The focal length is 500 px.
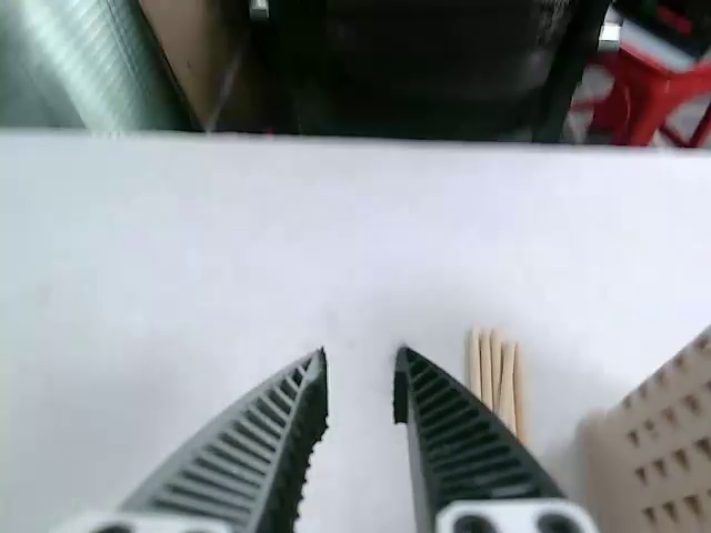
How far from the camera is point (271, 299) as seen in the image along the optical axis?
1.056 feet

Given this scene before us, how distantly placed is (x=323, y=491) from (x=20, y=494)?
15.1cm

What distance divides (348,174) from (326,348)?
0.156 meters

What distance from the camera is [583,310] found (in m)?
0.316

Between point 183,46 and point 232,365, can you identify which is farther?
point 183,46

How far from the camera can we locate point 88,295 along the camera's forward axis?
325 millimetres

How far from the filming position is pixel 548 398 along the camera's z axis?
0.280 metres

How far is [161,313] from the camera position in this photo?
31.5 centimetres

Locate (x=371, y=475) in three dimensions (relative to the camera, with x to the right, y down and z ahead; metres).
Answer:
(0.007, 0.105, 0.253)

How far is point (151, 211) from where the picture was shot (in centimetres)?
37.2

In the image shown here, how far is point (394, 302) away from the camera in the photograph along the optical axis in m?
0.320

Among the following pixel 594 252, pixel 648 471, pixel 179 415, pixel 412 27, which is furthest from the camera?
pixel 412 27

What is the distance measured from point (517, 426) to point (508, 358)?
1.56 inches

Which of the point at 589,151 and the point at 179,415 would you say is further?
the point at 589,151

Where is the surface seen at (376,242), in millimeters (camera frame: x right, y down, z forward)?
(14, -17, 352)

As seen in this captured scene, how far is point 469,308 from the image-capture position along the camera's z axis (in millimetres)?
317

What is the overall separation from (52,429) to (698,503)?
29.6cm

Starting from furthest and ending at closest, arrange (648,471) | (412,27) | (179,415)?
(412,27) → (179,415) → (648,471)

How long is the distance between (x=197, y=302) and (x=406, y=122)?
514 millimetres

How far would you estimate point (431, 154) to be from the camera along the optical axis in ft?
1.345

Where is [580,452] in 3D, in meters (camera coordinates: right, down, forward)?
(0.115, 0.096, 0.260)

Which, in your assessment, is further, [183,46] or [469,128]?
[183,46]

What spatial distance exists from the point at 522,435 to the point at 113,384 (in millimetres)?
227
